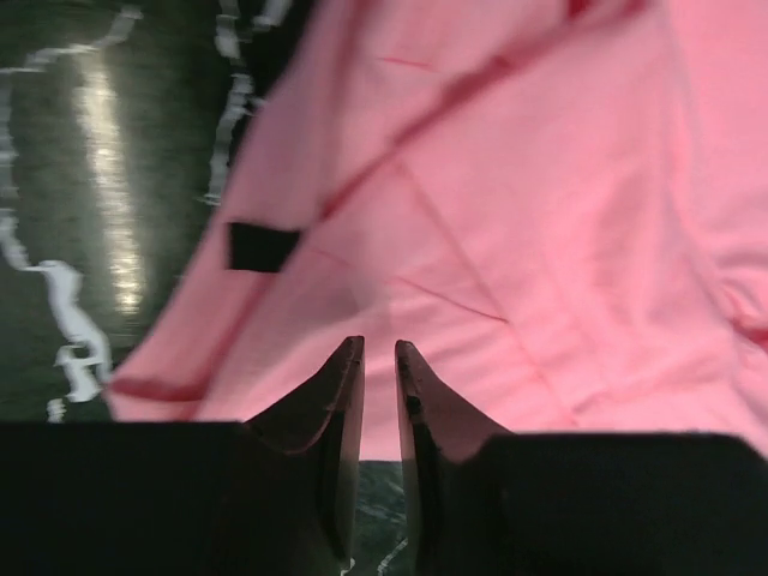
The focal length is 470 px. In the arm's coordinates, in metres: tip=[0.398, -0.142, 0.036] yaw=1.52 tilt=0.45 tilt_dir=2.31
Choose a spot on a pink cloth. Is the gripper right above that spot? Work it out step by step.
Pink cloth: pixel (523, 183)
Going straight down, the gripper lands at: (371, 336)
Offset right in the picture ≈ 0.052 m
Offset up in the picture ≈ 0.048 m
Picture right, in the arm's axes = (cos(yaw), sin(yaw)) = (cos(1.52), sin(1.52)) = (0.051, 0.999)
Picture up, in the arm's axes = (-sin(yaw), cos(yaw)) = (-0.999, 0.051)
Move = offset right · picture right + offset up · picture up = 0.052 · (0.051, 0.999) + 0.048 · (-0.999, 0.051) = (-0.045, 0.054) m
New position = tip + move = (0.398, -0.142) + (-0.045, 0.054) = (0.353, -0.088) m
Distance to move = √((-0.045)² + 0.054²) = 0.070 m
Lined up (within 0.02 m)? 0.070 ≥ 0.02, so no
